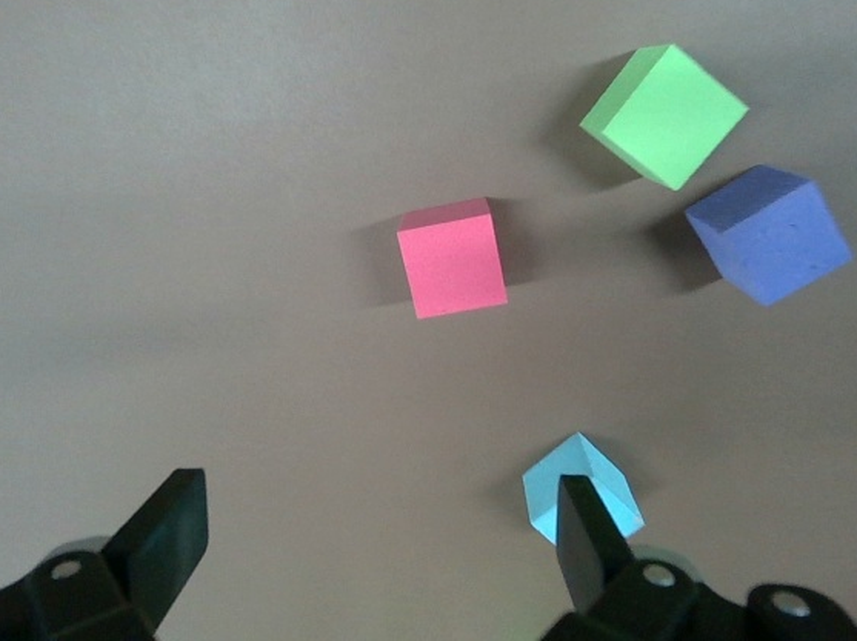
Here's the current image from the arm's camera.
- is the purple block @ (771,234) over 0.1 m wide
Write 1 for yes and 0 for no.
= 0
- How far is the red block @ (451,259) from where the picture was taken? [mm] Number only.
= 376
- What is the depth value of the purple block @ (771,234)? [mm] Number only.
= 365
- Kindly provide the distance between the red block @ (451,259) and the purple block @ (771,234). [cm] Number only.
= 19.8
